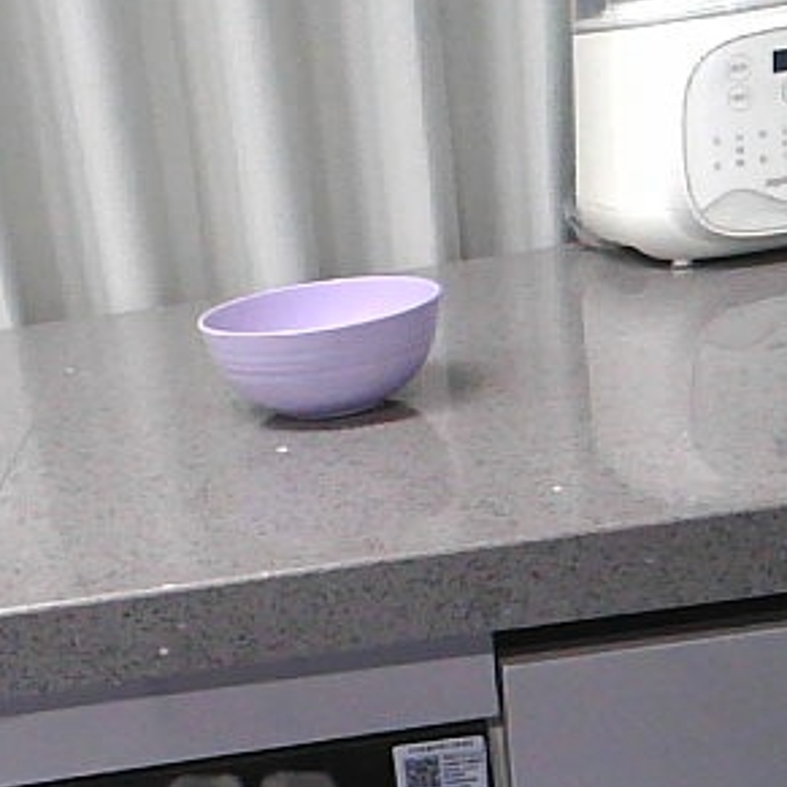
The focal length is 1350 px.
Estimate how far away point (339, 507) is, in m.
0.608
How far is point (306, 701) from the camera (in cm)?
58.1
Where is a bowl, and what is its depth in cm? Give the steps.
Pixel: (323, 350)
Edges: (221, 366), (434, 330)
Span in pixels = √((434 - 221)² + (366 - 330)²) = 216 px
True span ≈ 11.5 cm
Distance from the camera = focal length × true span / span in pixels = 1350 × 11.5 / 216 = 71.9 cm
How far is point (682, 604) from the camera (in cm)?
55.1
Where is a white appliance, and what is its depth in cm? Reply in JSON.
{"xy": [736, 68], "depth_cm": 89.0}
